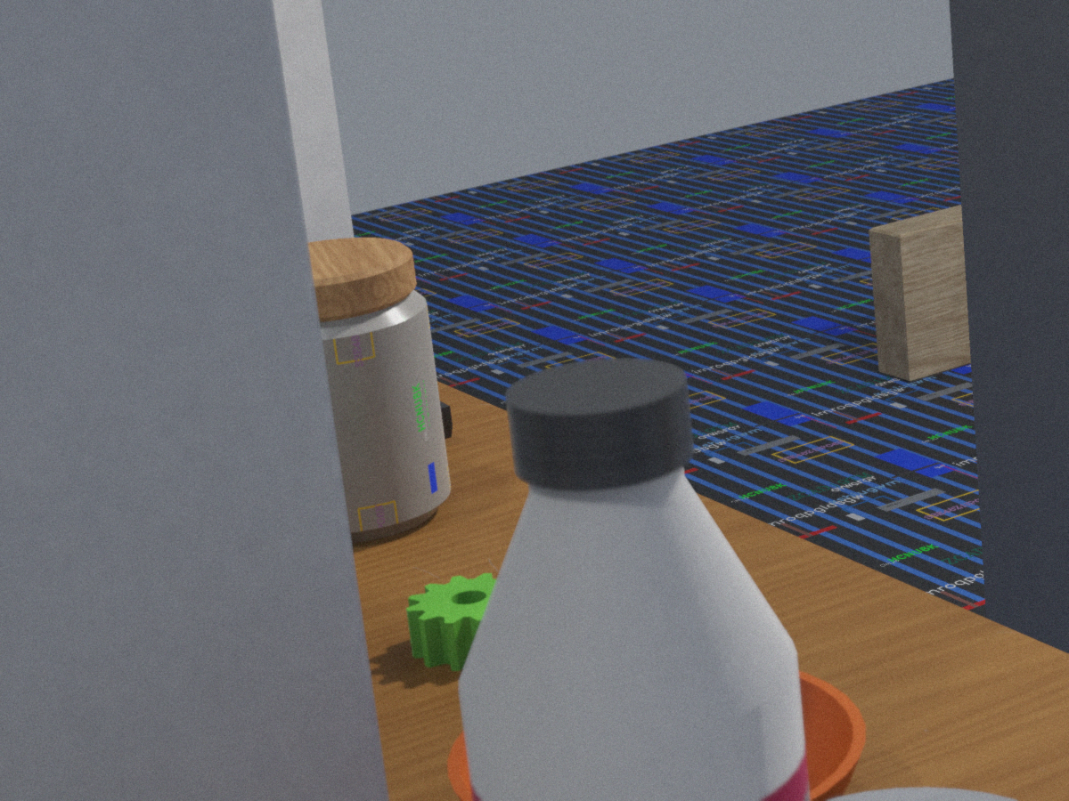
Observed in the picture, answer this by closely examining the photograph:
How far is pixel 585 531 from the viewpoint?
1.235ft

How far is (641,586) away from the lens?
37.4 cm

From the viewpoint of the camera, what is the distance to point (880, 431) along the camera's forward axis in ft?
11.596

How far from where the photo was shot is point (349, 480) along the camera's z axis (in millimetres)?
796

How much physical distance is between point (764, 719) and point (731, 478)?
303.9 centimetres

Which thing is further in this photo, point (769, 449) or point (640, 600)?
point (769, 449)

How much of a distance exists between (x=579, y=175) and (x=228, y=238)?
5.196 metres

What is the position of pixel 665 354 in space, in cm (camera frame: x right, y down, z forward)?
(22.9, -8.0, 405.6)

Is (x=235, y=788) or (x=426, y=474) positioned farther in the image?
(x=426, y=474)

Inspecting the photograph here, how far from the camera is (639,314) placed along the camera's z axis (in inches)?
170.32

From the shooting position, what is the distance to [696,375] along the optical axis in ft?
12.859

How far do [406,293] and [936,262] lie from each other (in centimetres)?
300.6

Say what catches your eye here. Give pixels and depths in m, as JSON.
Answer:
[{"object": "bottle", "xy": [624, 615], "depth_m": 0.374}]

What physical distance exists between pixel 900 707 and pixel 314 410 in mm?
264

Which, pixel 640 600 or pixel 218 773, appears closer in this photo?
pixel 640 600

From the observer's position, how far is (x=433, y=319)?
14.622 feet

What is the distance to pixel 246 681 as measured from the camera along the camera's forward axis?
43.6cm

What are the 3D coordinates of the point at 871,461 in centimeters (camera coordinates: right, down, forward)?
(49.4, 8.9, 340.9)
